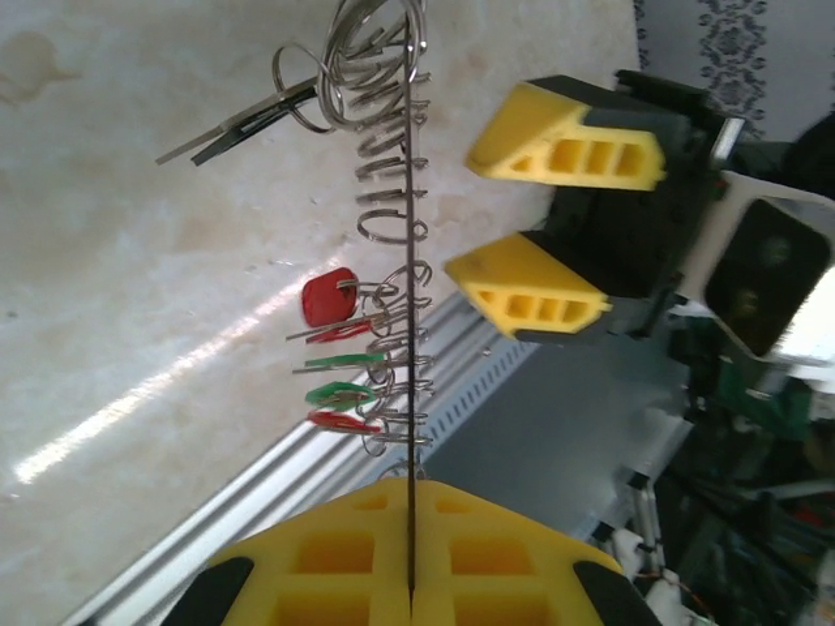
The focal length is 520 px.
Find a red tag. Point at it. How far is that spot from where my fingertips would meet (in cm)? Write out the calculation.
Where the fingertips would meet: pixel (413, 504), depth ≈ 9.4 cm
Red tag: pixel (329, 303), depth ≈ 39.9 cm
Forward = object depth − fingertip depth = 39.9 − 9.4 = 30.5 cm
Right of the fingertips ≈ -6.2 cm
Down from the fingertips ≈ -4.5 cm
Distance = √(forward² + right² + down²) = √(30.5² + (-6.2)² + (-4.5)²) = 31.4 cm
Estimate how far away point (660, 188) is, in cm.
19.7
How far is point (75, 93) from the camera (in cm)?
27.2
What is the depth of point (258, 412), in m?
0.381
